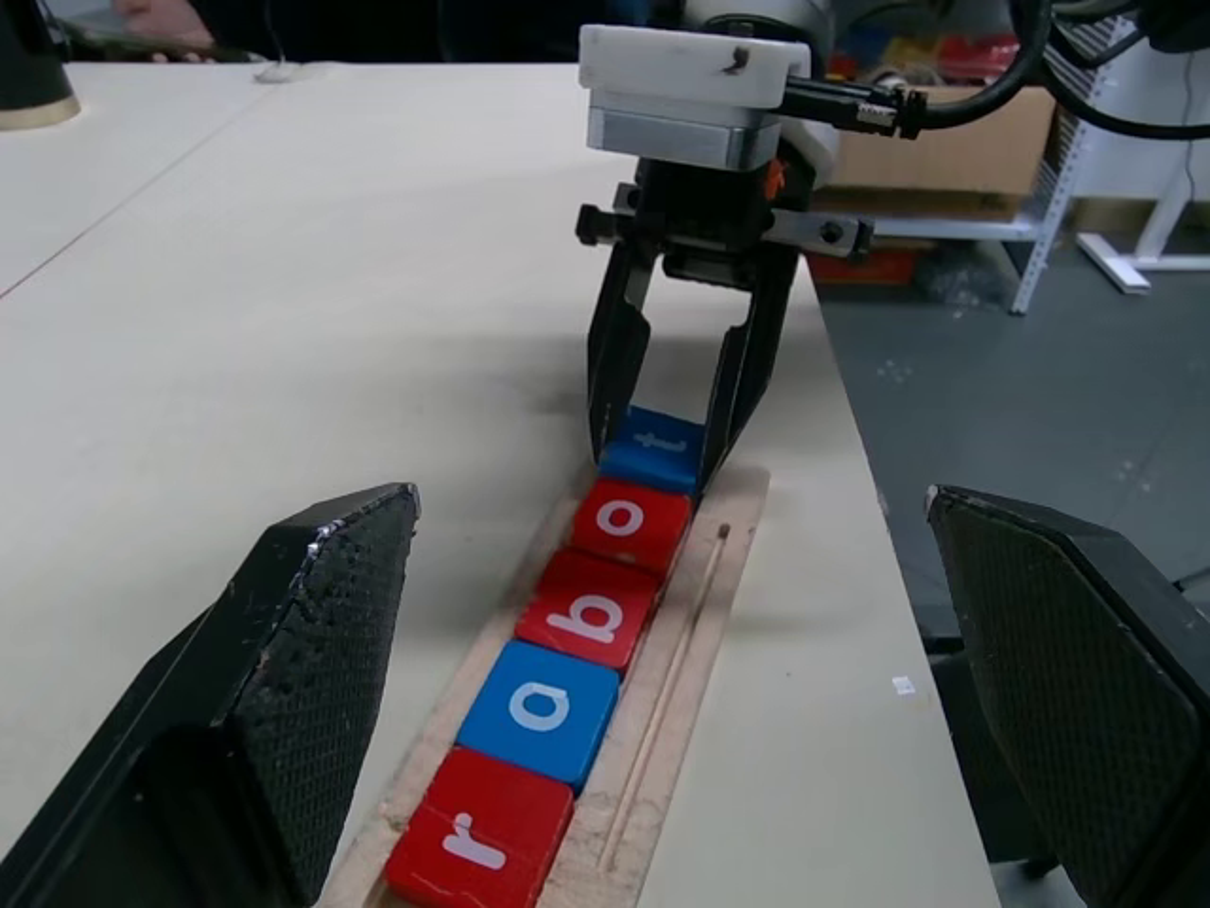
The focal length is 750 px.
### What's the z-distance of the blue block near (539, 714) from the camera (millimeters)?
177 mm.

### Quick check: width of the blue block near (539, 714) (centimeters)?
3.1 cm.

